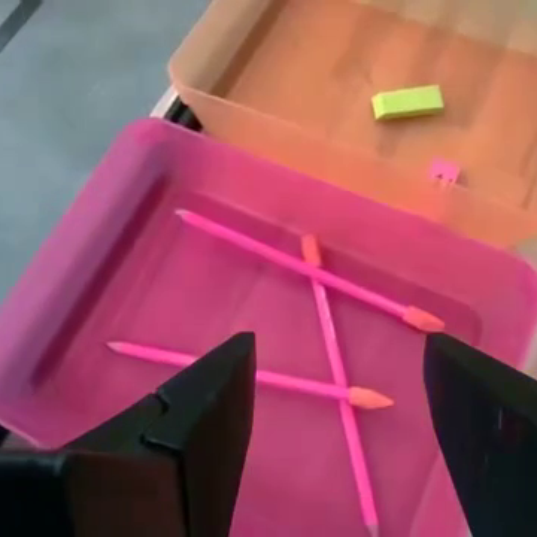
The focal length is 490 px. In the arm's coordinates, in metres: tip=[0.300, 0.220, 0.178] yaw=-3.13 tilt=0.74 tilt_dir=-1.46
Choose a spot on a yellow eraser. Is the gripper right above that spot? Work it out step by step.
Yellow eraser: at (407, 102)
Going straight down, the gripper lands at: (351, 426)
Error right in the image ≈ 0.049 m
Error up in the image ≈ 0.222 m
Image right, in the arm's axes = (cos(yaw), sin(yaw)) = (cos(-3.13), sin(-3.13)) = (-1.000, -0.012)
Image up, in the arm's axes = (-sin(yaw), cos(yaw)) = (0.012, -1.000)
Move = error right · image right + error up · image up = 0.049 · (-1.000, -0.012) + 0.222 · (0.012, -1.000) = (-0.046, -0.223) m
New position = tip + move = (0.300, 0.220) + (-0.046, -0.223) = (0.254, -0.003) m
Distance to move = √((-0.046)² + (-0.223)²) = 0.228 m
Lined up (within 0.02 m)? 0.228 ≥ 0.02, so no
